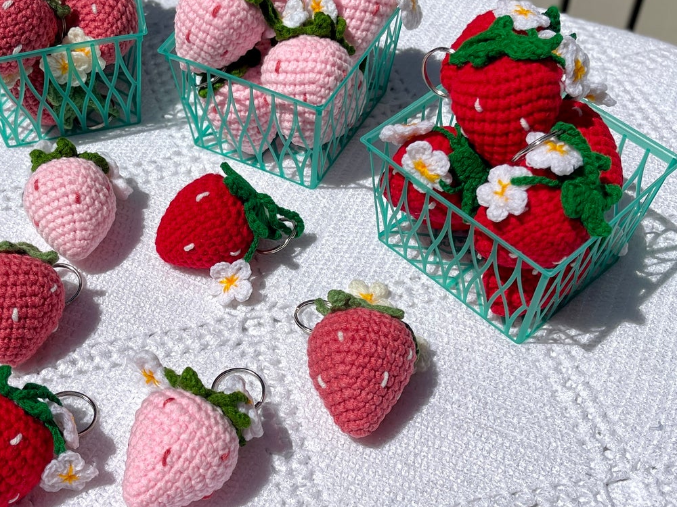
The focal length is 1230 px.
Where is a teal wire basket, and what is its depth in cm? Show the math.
Pixel: (497, 261)
Edge pixels: (380, 237), (638, 224)
Size in pixels = √((638 − 380)² + (237 − 224)²) = 258 px
True size ≈ 10.2 cm
Depth = focal length × true size ÷ size in pixels = 1230 × 10.2 ÷ 258 = 48.6 cm
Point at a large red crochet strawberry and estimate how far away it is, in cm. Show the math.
Pixel: (504, 82)
Edge pixels: (485, 158), (518, 7)
Size in pixels = √((518 − 485)² + (158 − 7)²) = 155 px
True size ≈ 5.7 cm
Depth = focal length × true size ÷ size in pixels = 1230 × 5.7 ÷ 155 = 45.2 cm
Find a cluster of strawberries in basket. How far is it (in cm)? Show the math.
Pixel: (514, 147)
Edge pixels: (506, 314), (518, 1)
Size in pixels = √((518 − 506)² + (314 − 1)²) = 313 px
True size ≈ 11.5 cm
Depth = focal length × true size ÷ size in pixels = 1230 × 11.5 ÷ 313 = 45.2 cm
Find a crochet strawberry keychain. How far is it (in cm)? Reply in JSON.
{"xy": [5, 449], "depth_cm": 42.6}
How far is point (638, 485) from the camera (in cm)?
43.8
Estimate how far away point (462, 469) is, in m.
0.45
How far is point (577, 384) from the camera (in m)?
0.47
